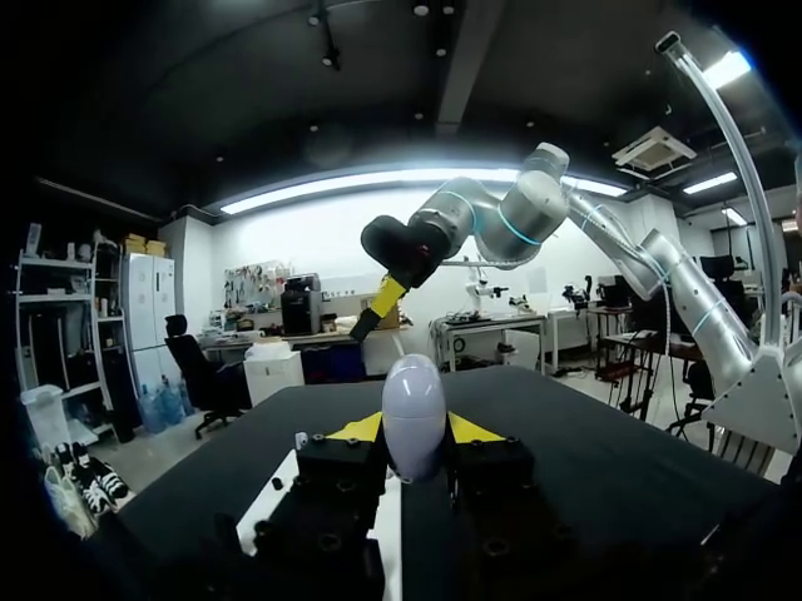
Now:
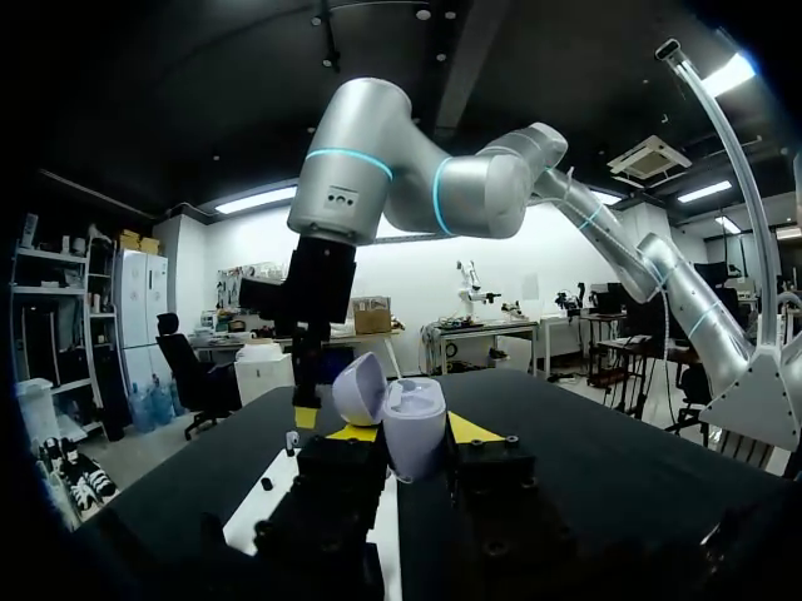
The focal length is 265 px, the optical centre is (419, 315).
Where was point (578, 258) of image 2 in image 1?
[585, 252]
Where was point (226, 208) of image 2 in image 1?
[231, 208]
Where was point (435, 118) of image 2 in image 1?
[437, 113]
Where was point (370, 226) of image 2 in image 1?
moved
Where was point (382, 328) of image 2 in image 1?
[391, 324]
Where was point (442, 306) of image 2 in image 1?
[450, 300]
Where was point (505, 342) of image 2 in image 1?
[513, 336]
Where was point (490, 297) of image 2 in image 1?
[497, 291]
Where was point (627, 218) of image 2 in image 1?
[633, 210]
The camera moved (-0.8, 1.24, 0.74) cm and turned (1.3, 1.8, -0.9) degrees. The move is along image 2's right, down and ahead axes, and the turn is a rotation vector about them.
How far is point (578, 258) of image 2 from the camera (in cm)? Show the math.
Match in image 1: (585, 252)
Lens distortion: too large to triangulate
Depth ≈ 327.8 cm
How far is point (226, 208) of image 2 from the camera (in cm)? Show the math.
Match in image 1: (231, 208)
Lens distortion: too large to triangulate
Depth ≈ 256.3 cm
